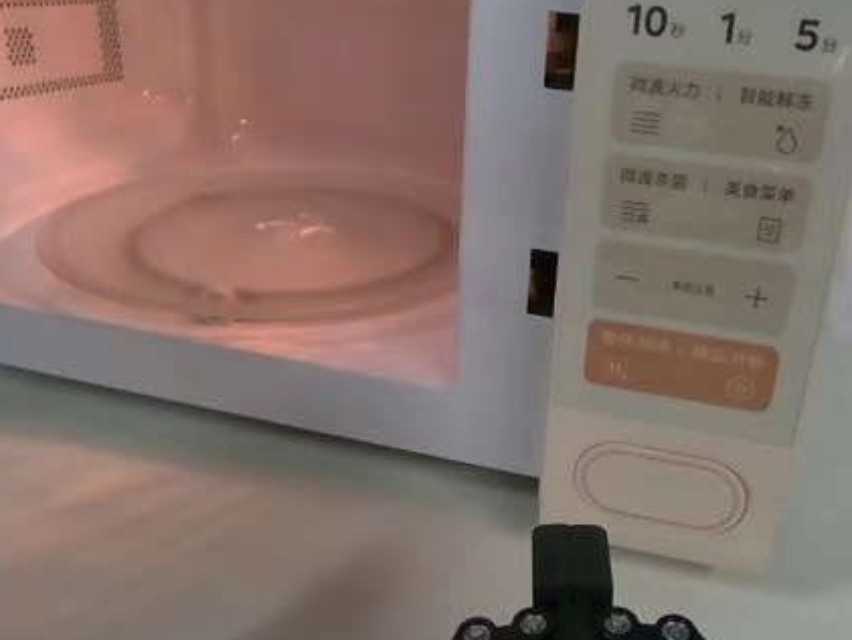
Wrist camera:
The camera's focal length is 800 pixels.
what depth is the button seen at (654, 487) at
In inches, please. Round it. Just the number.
10

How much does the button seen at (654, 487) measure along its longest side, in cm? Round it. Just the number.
6

